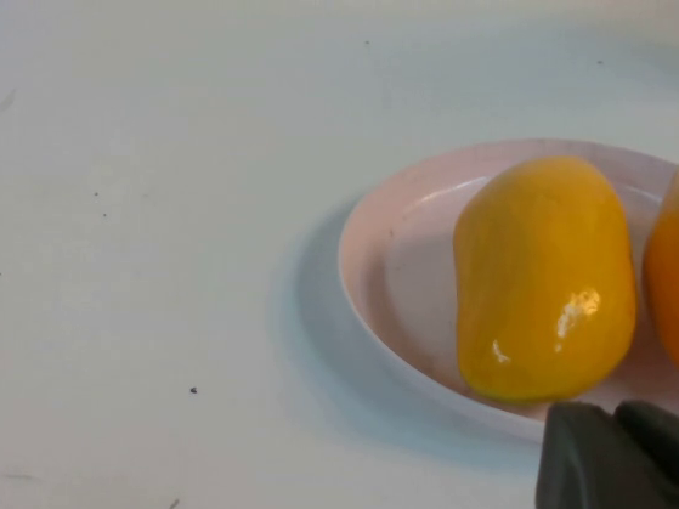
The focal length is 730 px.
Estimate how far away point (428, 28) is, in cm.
54.3
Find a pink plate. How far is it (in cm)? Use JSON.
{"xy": [395, 261], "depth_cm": 33.9}
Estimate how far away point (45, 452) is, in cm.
26.9
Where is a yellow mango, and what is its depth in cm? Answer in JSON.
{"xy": [547, 304], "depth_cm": 24.1}
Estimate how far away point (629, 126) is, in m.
0.42
